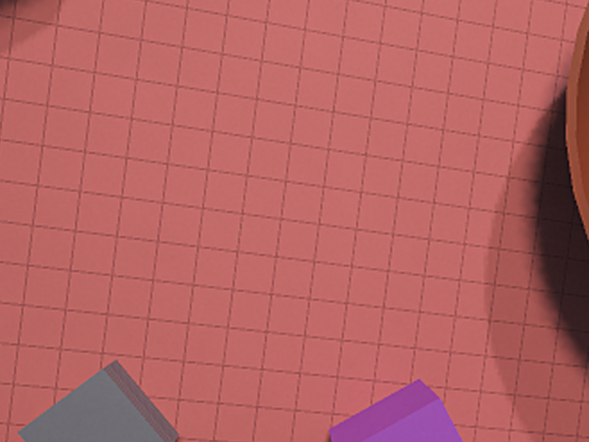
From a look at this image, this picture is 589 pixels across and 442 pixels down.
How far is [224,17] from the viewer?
254 mm

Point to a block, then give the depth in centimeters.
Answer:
(101, 435), 23.0 centimeters

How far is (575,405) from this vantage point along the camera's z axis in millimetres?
251

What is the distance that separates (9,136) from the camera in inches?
9.92

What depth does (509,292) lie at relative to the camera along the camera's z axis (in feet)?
0.83

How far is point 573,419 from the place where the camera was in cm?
25.1

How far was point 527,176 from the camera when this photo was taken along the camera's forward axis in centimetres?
25.4
